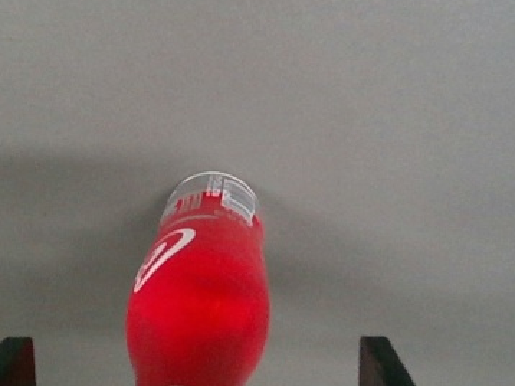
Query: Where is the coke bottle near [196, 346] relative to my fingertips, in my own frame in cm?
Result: 0.2 centimetres to the right, 0.6 centimetres up and 1.0 centimetres back.
